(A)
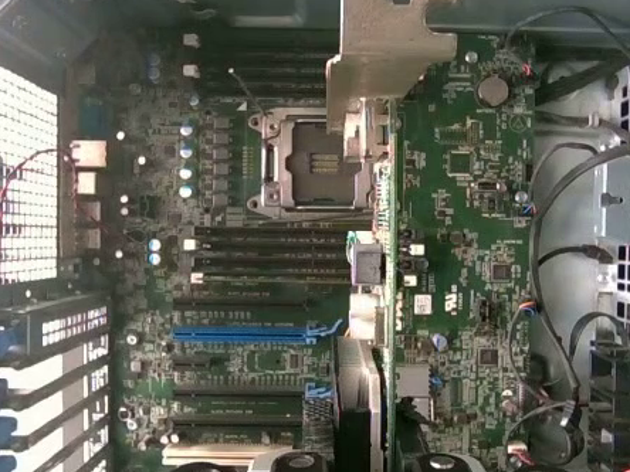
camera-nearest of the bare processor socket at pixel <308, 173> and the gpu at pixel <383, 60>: the gpu
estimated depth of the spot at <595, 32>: 36.4 centimeters
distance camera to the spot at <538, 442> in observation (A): 37.3 centimeters
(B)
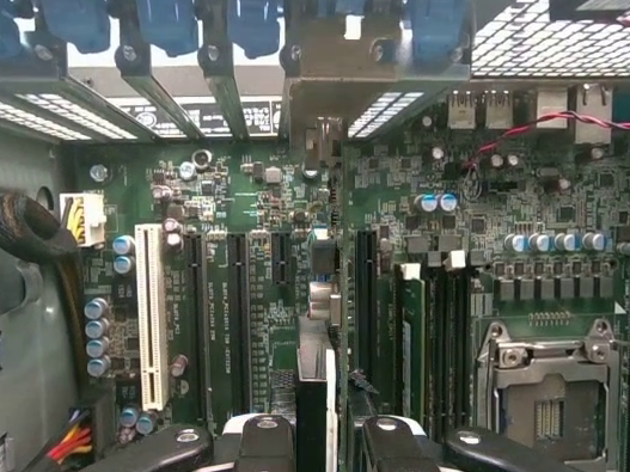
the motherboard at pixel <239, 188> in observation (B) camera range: 22.5 centimeters
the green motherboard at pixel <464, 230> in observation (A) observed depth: 37.6 centimeters
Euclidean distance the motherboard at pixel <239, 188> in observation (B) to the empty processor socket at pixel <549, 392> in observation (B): 18.8 centimeters
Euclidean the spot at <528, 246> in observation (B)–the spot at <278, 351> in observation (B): 13.4 centimeters
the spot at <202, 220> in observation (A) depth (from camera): 38.2 centimeters
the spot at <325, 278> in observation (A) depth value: 37.5 centimeters
